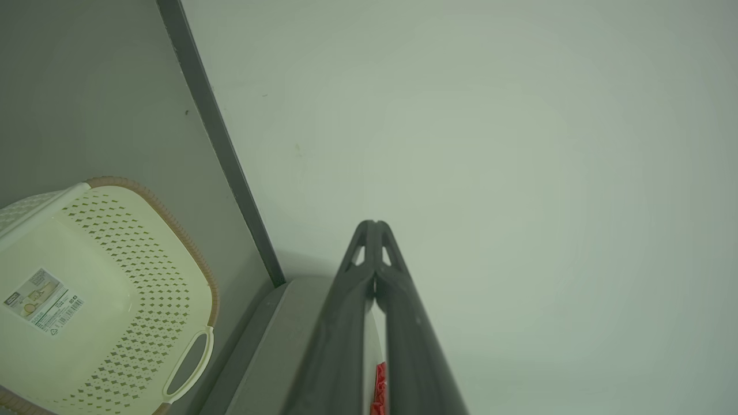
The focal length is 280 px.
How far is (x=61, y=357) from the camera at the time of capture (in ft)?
1.209

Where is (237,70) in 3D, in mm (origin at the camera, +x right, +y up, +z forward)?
(-257, 296, 539)

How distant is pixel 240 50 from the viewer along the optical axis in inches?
20.51

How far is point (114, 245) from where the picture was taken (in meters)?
0.377

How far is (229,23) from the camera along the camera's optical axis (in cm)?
49.9

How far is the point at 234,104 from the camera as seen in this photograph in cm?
57.4

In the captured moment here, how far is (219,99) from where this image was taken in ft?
1.879

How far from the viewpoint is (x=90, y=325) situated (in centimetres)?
40.9

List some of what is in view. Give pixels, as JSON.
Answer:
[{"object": "basket", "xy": [190, 282]}]

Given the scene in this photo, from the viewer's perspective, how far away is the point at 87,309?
1.335 ft
